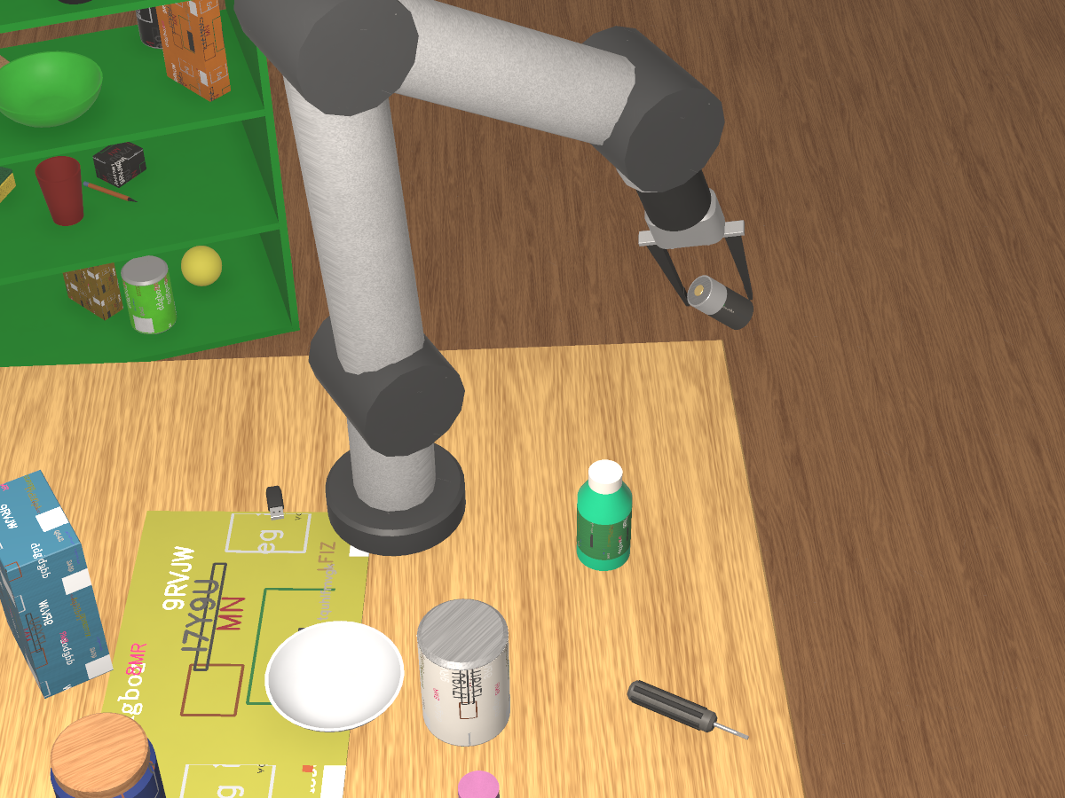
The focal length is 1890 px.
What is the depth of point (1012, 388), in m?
2.955
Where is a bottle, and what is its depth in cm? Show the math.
Position in the image: (603, 518)
Opposite edges: (577, 515), (631, 515)
Apparent size = 631 - 577 = 54 px
Physical size ≈ 4.8 cm
Distance from the camera = focal length · physical size / apparent size = 1890 · 4.8 / 54 = 168.0 cm
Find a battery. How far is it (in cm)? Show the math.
Position in the image: (720, 302)
Opposite edges: (690, 285), (750, 319)
Apparent size = √((750 - 690)² + (319 - 285)²) = 69 px
Physical size ≈ 7.0 cm
Distance from the camera = focal length · physical size / apparent size = 1890 · 7.0 / 69 = 191.7 cm
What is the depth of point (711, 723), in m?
1.575
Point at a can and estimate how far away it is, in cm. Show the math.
Position in the image: (464, 671)
Opposite edges: (461, 598), (467, 745)
Apparent size = √((467 - 461)² + (745 - 598)²) = 147 px
Physical size ≈ 12.6 cm
Distance from the camera = focal length · physical size / apparent size = 1890 · 12.6 / 147 = 162.0 cm
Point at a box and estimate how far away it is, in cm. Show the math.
Position in the image: (48, 588)
Opposite edges: (17, 479), (70, 687)
Apparent size = √((70 - 17)² + (687 - 479)²) = 215 px
Physical size ≈ 18.8 cm
Distance from the camera = focal length · physical size / apparent size = 1890 · 18.8 / 215 = 165.3 cm
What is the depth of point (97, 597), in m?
1.701
